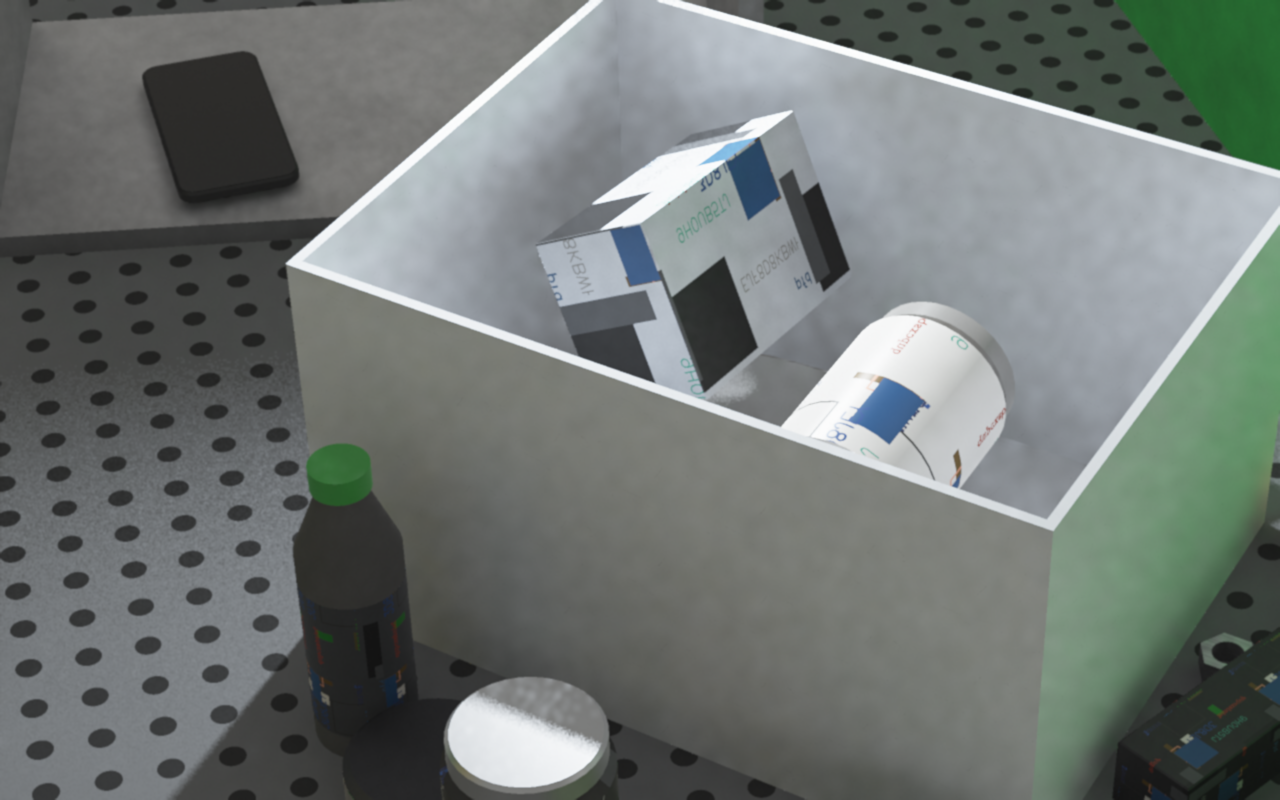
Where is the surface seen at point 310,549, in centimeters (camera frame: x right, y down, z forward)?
(-15.5, 7.0, 139.5)

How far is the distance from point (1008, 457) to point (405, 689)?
1.248ft

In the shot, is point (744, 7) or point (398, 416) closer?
point (398, 416)

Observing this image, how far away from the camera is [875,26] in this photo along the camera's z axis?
78.62 inches

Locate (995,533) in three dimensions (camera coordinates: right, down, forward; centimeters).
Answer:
(15.2, 5.7, 127.1)

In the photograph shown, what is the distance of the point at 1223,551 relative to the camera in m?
1.529

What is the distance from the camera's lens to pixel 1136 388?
1577 millimetres

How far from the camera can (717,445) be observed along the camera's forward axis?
1332 mm

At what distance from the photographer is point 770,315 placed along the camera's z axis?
1509 millimetres

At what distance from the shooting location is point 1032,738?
133.0 cm

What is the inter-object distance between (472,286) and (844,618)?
0.330m

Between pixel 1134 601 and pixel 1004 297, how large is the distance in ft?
0.794

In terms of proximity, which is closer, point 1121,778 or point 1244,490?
point 1121,778

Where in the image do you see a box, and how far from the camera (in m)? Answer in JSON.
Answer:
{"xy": [699, 257], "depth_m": 1.466}

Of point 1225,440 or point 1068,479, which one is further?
point 1068,479

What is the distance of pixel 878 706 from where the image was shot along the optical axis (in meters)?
1.372

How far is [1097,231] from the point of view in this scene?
1.532 m

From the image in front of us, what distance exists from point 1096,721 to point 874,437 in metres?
0.176
